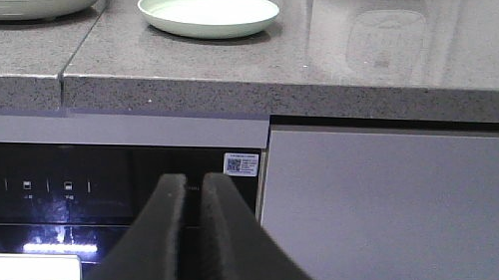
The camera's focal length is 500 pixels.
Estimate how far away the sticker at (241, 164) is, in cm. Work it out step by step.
Actual size ≈ 3.9 cm
Edges: (223, 164), (257, 165)
Size in pixels = sqrt((257 - 223)^2 + (165 - 164)^2) = 34 px
Distance from the camera = focal length * actual size / size in pixels = 500 * 3.9 / 34 = 57.4 cm
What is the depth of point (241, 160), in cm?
56.9
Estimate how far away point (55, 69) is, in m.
0.525
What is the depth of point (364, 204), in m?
0.588
